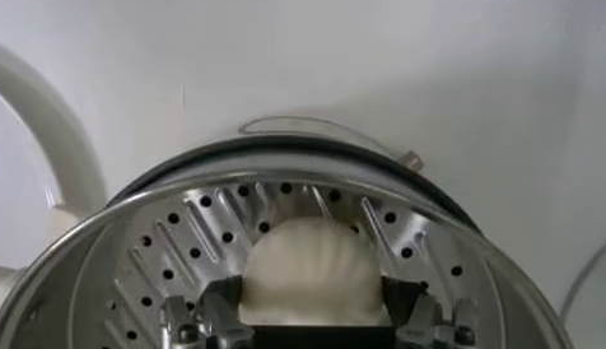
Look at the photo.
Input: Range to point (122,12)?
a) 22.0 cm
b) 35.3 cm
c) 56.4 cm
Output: b)
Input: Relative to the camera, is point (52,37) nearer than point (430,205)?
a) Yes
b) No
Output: b)
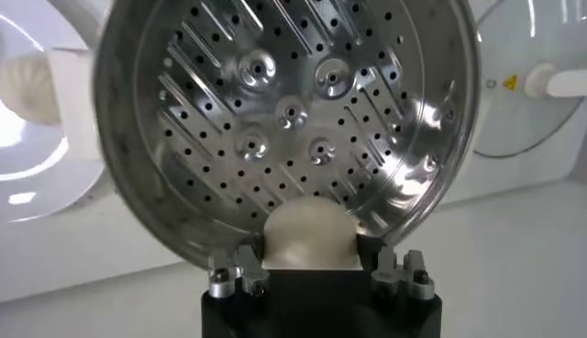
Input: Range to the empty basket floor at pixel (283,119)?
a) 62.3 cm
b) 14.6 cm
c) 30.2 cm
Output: c)
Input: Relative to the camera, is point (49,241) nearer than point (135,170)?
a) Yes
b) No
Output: b)
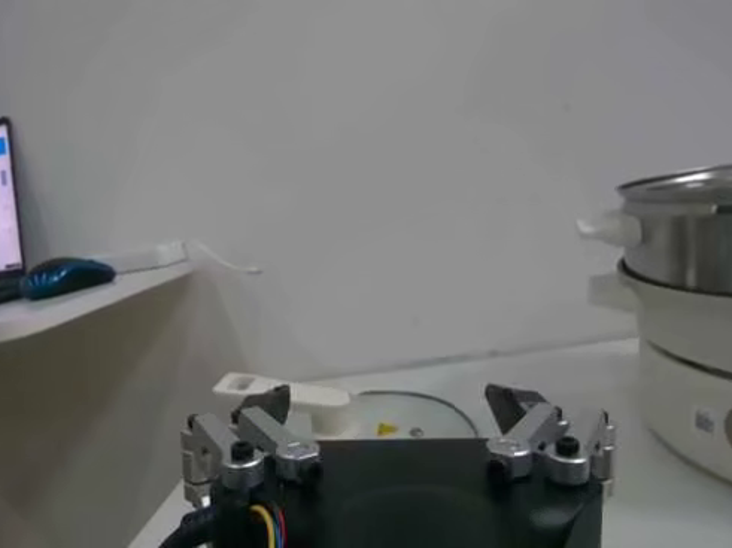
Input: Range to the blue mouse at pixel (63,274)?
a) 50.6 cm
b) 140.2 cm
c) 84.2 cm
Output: a)
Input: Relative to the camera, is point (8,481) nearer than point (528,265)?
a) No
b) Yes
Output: a)
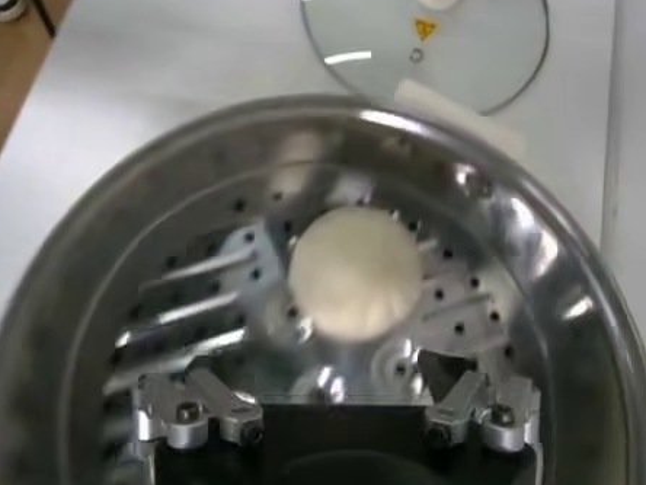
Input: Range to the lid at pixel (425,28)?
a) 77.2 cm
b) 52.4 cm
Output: b)
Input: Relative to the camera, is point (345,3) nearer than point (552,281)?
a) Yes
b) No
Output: b)
